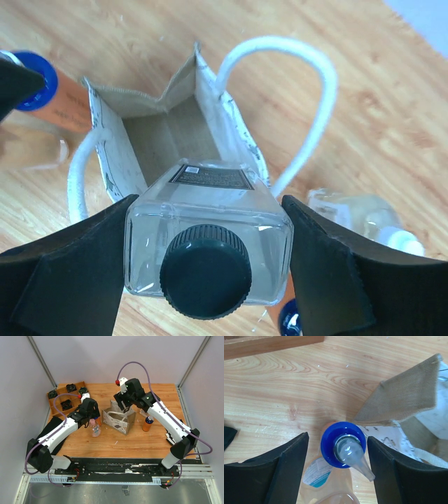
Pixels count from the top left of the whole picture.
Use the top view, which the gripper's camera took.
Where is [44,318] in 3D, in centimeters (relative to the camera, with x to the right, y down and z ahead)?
(-4.7, 4.1, 7.1)

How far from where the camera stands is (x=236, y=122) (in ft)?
0.888

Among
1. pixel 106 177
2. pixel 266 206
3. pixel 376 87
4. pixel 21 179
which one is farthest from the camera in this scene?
pixel 376 87

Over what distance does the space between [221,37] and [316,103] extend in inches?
7.18

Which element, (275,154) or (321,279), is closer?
(321,279)

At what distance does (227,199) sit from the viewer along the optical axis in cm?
11.9

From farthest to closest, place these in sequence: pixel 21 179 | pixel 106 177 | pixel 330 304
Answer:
pixel 21 179 → pixel 106 177 → pixel 330 304

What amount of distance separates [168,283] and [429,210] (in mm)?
522

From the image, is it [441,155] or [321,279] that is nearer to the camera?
[321,279]

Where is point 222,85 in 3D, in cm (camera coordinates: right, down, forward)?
(0.1, -7.8, 26.2)

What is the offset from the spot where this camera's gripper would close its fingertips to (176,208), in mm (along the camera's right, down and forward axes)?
(-11, -3, -46)

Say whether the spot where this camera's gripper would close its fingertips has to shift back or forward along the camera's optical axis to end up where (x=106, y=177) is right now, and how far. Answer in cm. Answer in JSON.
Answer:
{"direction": "forward", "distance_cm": 10.9}

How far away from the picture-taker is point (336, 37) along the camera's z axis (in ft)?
1.439

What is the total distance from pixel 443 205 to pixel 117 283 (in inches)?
21.45

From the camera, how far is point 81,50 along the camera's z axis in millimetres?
392

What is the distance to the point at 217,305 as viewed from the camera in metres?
0.090

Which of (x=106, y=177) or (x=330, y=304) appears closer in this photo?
(x=330, y=304)

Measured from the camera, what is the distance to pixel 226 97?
0.269 meters

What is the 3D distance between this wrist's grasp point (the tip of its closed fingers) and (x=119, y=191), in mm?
158

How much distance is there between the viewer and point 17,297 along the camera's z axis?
6.1 cm

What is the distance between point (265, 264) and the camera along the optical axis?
106mm

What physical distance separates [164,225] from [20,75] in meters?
0.193

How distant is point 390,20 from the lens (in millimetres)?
450

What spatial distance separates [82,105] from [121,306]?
0.946 ft

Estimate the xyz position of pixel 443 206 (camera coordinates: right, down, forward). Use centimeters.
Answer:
(37.8, 6.9, 46.0)

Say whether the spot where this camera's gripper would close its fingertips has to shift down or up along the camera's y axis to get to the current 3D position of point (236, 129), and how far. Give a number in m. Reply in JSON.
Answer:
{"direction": "up", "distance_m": 0.057}

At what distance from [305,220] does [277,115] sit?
33.8 cm
